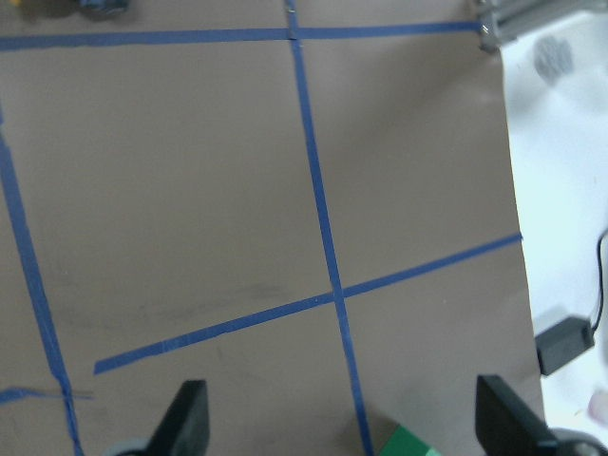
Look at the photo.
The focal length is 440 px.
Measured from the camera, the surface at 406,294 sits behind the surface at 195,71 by 0.088 m.
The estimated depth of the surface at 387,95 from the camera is 0.428 m.
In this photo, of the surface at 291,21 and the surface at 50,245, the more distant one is the surface at 291,21.
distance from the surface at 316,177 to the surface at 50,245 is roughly 0.222 m
